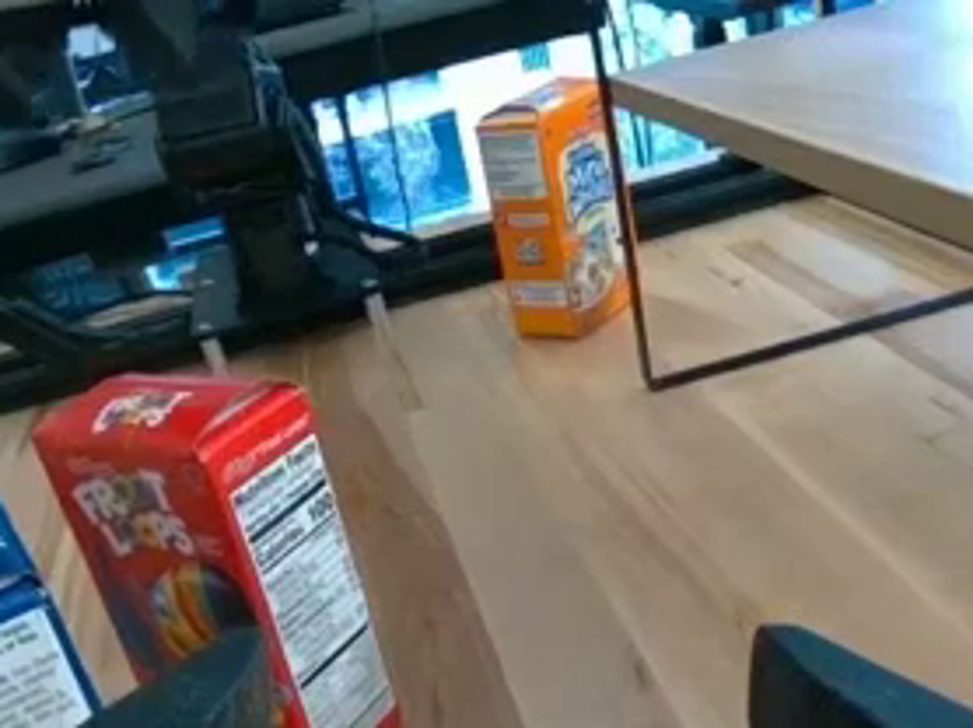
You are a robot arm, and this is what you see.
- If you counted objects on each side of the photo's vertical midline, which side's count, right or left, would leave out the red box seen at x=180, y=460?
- right
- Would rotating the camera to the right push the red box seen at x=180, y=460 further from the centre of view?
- yes
